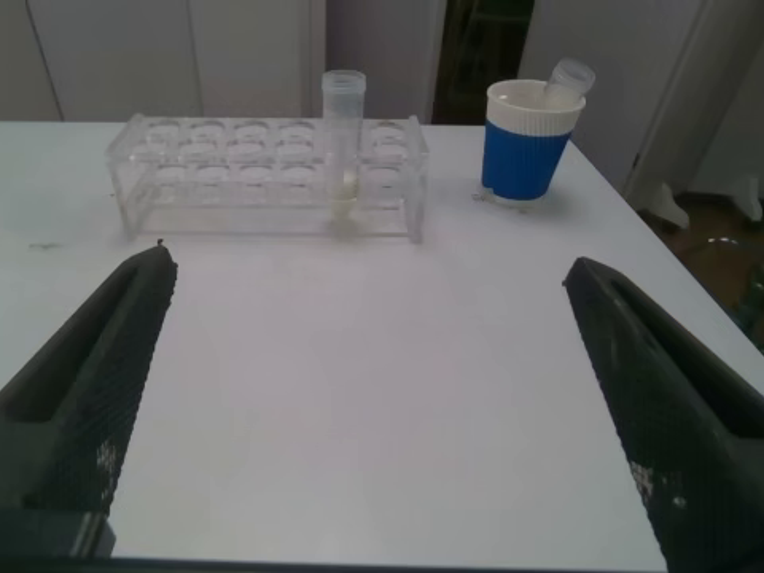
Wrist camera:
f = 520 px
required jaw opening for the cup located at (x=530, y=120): 2.6 in.
